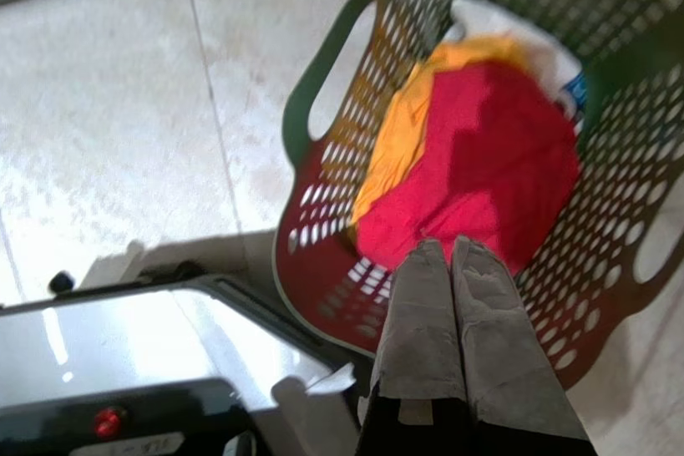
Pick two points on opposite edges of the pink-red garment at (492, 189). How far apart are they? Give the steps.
Real size ~ 17.5 cm
Endpoints: (423, 153), (554, 221)
Apparent size = sqrt((554 - 423)**2 + (221 - 153)**2) = 148 px
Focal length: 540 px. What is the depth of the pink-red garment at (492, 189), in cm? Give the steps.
Distance from the camera = focal length * real size / apparent size = 540 * 17.5 / 148 = 63.9 cm
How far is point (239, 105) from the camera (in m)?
0.73
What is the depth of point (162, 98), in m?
0.73
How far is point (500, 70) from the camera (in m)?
0.60
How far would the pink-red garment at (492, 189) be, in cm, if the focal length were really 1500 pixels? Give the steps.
Distance from the camera = focal length * real size / apparent size = 1500 * 17.5 / 148 = 177.4 cm
